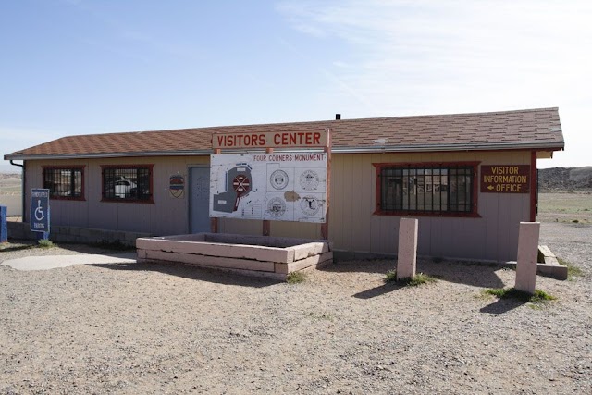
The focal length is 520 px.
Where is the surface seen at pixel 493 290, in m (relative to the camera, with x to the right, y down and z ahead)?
(3.00, 1.42, 7.90)

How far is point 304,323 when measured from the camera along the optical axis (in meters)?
6.24

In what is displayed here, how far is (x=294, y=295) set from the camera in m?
7.62

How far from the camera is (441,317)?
6.55 metres

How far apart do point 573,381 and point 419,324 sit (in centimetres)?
195

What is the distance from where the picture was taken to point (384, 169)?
1145 centimetres

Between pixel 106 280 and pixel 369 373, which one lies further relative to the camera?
pixel 106 280

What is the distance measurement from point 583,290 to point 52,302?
26.5ft

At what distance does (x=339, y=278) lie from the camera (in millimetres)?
8969

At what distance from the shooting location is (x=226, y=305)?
22.9 feet

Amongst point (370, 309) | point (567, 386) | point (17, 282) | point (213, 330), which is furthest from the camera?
point (17, 282)

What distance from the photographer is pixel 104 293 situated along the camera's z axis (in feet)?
24.7

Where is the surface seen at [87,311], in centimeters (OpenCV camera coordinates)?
(-264, 144, 657)

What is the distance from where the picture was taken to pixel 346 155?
11836 mm

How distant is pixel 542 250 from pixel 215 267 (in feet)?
25.4

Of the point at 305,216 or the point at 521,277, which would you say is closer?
the point at 521,277

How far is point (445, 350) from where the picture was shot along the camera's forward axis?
5.30 m

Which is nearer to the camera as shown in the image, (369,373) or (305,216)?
(369,373)

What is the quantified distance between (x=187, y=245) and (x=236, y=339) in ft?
14.5

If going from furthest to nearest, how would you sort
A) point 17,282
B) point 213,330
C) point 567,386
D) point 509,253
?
point 509,253 > point 17,282 > point 213,330 > point 567,386

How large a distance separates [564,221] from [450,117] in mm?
14239

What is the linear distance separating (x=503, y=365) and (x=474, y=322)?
147 cm

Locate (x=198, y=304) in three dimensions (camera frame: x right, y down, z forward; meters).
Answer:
(-1.32, 1.45, 7.00)
